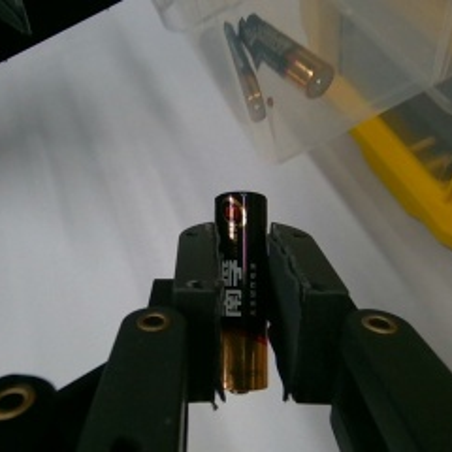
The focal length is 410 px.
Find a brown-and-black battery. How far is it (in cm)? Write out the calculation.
Location: (242, 206)
Edges: (240, 192), (245, 392)
Apparent span = √((245 − 240)² + (392 − 192)²) = 200 px
True span ≈ 4.6 cm
Depth = focal length × true span / apparent span = 410 × 4.6 / 200 = 9.4 cm
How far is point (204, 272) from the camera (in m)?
0.08
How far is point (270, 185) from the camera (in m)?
0.29
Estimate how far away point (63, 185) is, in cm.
33.8
